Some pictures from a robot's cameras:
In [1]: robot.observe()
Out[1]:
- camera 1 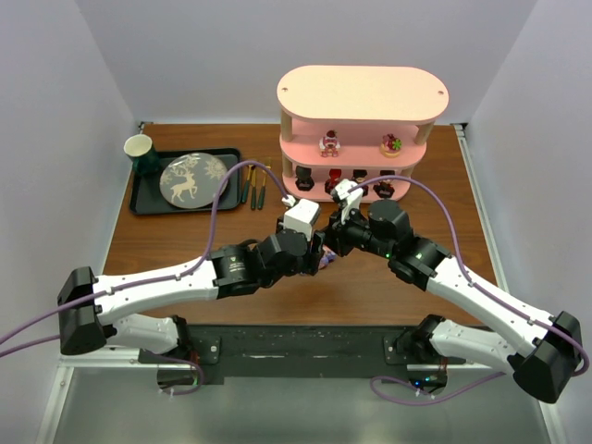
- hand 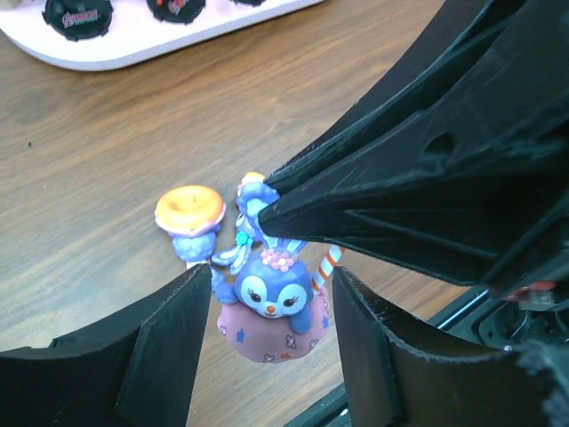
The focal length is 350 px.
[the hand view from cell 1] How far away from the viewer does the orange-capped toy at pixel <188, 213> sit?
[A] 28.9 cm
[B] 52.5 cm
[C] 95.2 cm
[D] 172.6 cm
[A] 28.9 cm
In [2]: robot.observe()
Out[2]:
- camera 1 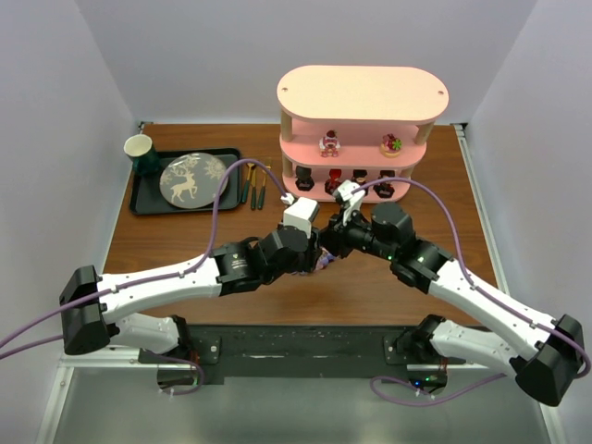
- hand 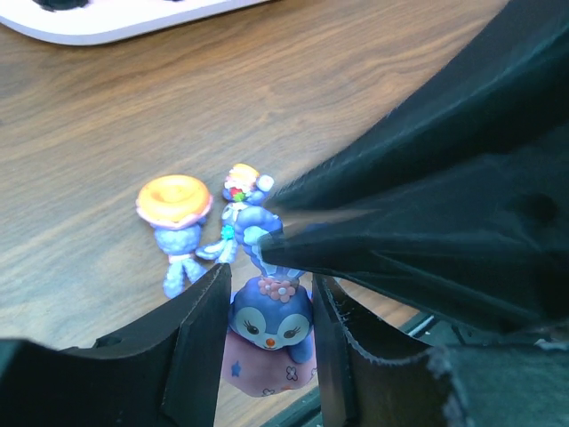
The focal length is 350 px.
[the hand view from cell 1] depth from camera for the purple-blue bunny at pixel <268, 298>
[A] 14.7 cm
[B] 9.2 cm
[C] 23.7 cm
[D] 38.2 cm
[A] 14.7 cm
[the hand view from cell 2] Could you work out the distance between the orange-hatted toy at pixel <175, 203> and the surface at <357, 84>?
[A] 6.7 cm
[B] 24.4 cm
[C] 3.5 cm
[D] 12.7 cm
[B] 24.4 cm
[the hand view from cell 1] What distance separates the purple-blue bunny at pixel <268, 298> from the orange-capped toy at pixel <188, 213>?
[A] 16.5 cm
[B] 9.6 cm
[A] 16.5 cm
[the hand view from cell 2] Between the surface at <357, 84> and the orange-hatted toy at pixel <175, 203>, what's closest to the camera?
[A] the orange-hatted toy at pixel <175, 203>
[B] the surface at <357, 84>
[A] the orange-hatted toy at pixel <175, 203>
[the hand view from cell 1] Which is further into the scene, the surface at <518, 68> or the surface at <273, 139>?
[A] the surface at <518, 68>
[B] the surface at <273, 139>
[B] the surface at <273, 139>
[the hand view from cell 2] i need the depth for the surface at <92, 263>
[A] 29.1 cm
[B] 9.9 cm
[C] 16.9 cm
[A] 29.1 cm
